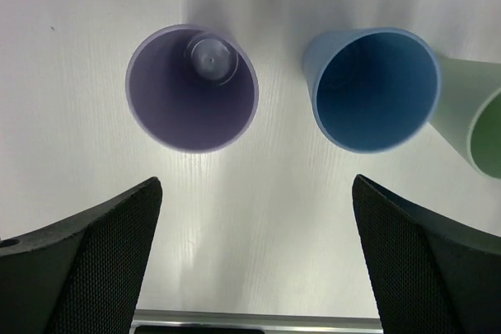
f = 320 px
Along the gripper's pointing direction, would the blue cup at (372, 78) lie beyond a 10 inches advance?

nope

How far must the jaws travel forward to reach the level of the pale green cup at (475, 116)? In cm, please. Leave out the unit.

7.7

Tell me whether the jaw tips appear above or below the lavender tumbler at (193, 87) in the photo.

below

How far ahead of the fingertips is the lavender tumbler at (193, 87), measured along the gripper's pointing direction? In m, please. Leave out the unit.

0.164

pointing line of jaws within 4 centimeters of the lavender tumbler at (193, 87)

nope

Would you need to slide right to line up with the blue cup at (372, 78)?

yep

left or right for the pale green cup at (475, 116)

right

